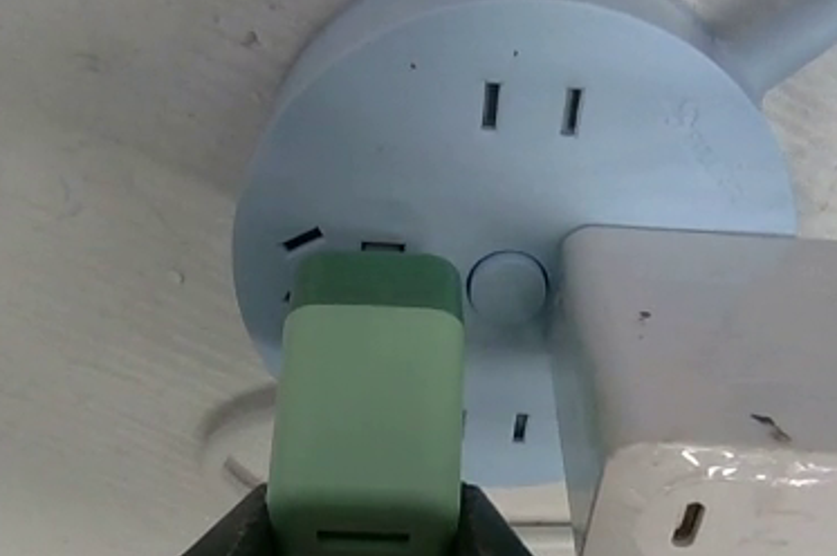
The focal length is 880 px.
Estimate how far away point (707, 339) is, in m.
0.123
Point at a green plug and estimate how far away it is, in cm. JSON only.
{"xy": [364, 485], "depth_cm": 11.8}
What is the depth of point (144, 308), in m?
0.200
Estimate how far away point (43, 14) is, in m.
0.159
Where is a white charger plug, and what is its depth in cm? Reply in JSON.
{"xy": [777, 438], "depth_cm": 10.8}
